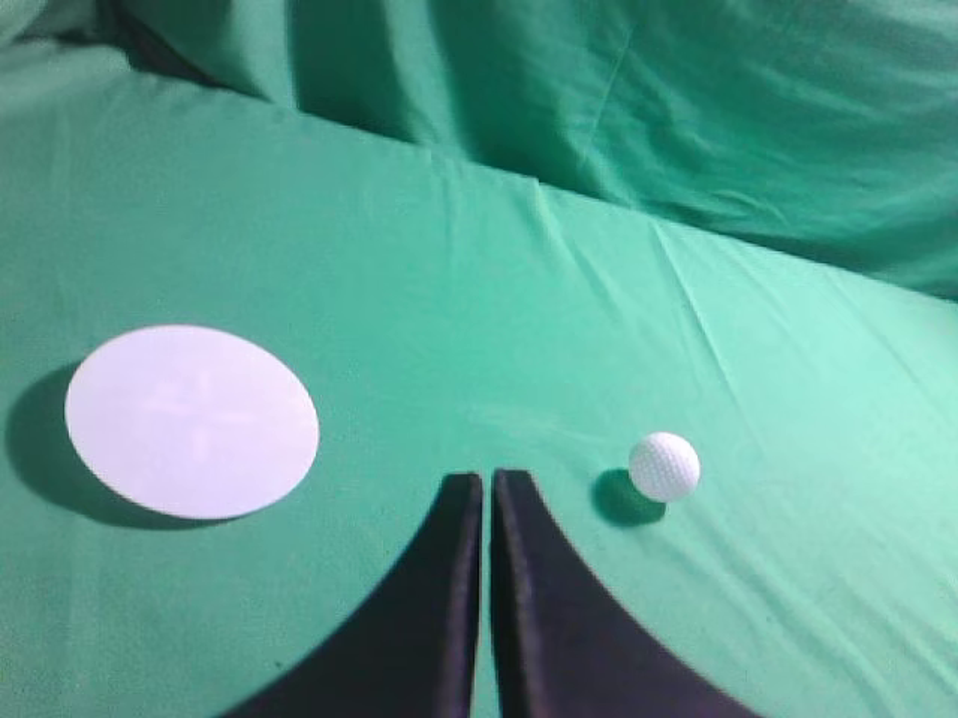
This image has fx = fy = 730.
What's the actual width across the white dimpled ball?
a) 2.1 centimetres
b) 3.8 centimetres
b
